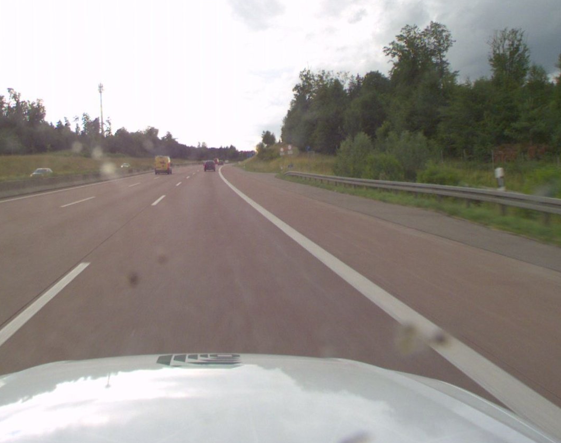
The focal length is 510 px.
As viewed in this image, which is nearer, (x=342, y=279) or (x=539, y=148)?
(x=342, y=279)

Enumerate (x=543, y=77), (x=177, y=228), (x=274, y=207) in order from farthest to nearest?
1. (x=543, y=77)
2. (x=274, y=207)
3. (x=177, y=228)

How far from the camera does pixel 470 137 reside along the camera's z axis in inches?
2265

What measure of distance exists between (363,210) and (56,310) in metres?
12.8

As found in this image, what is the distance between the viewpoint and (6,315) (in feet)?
16.4

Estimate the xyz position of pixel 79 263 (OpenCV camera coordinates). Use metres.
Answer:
(-3.14, 0.66, 7.62)

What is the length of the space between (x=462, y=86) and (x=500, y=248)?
63802 mm

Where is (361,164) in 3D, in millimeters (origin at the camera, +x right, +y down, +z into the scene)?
(5487, -4173, 38016)

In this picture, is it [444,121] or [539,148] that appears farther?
[444,121]

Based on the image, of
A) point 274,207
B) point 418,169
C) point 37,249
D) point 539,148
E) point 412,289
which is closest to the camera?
point 412,289

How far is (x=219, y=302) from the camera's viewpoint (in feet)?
19.1

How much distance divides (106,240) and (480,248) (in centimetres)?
699

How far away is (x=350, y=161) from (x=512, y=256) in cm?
3245

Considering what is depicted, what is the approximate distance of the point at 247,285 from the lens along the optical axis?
6.57 metres

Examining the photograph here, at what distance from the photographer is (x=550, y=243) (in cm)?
1016

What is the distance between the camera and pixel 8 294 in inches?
230

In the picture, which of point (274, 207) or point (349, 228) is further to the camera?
point (274, 207)

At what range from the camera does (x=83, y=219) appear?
14177 millimetres

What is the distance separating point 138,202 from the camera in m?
20.2

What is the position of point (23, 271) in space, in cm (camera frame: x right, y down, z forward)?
(-383, 75, 717)

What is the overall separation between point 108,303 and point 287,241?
16.7 ft

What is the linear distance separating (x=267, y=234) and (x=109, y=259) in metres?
4.00

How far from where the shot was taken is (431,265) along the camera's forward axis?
806 centimetres
